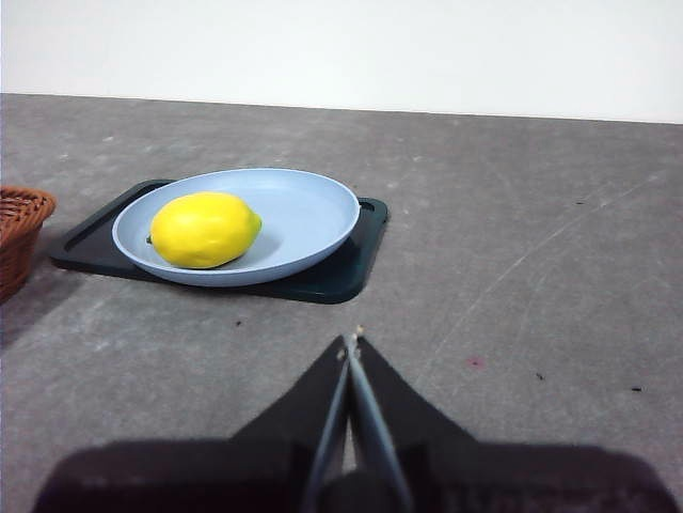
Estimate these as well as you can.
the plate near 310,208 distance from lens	45cm.
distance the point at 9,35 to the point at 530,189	89cm.
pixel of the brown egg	Brown egg not visible.
